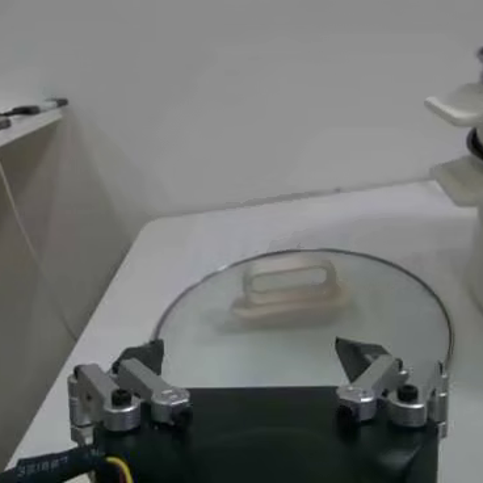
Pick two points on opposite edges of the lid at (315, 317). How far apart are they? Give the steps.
Real span ≈ 28.7 cm
Endpoints: (160, 320), (446, 315)
Apparent span = √((446 − 160)² + (320 − 315)²) = 286 px
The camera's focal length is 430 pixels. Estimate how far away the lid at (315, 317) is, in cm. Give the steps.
Distance = focal length × real span ÷ apparent span = 430 × 28.7 ÷ 286 = 43.2 cm
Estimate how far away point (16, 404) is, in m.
1.00
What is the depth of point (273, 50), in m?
0.64
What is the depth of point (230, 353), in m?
0.41
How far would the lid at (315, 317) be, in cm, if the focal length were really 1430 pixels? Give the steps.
Distance = focal length × real span ÷ apparent span = 1430 × 28.7 ÷ 286 = 143.5 cm
